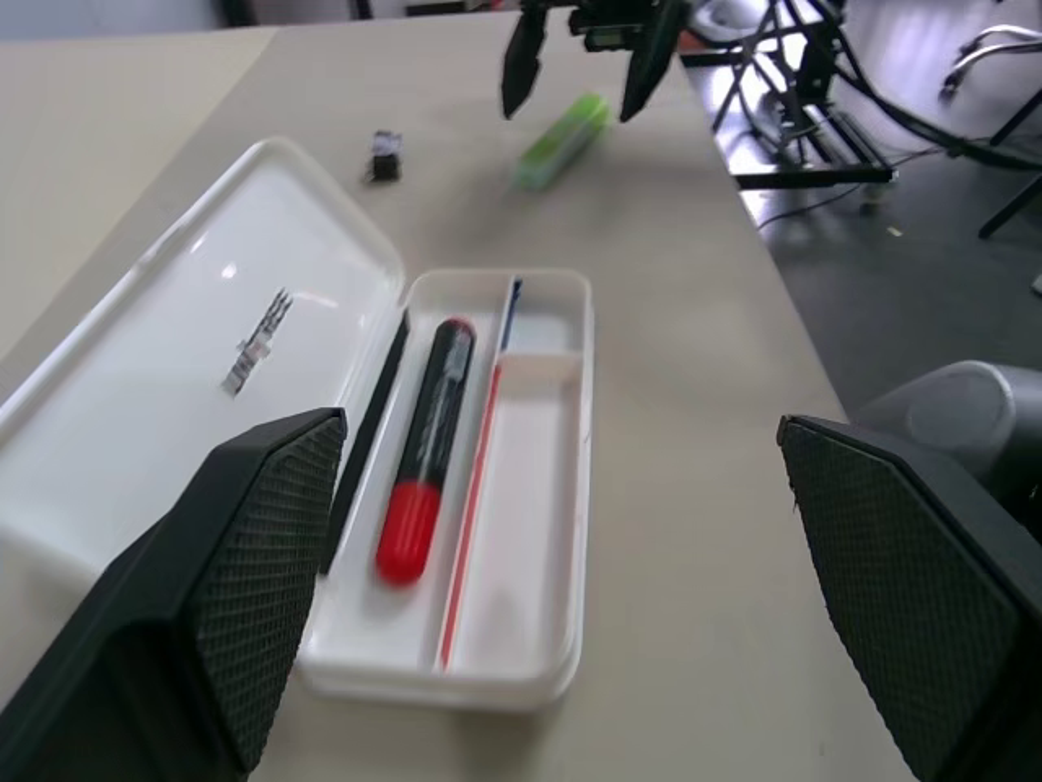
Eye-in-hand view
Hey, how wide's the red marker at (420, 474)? Around 1.7cm
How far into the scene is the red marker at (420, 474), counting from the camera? Around 23.2cm
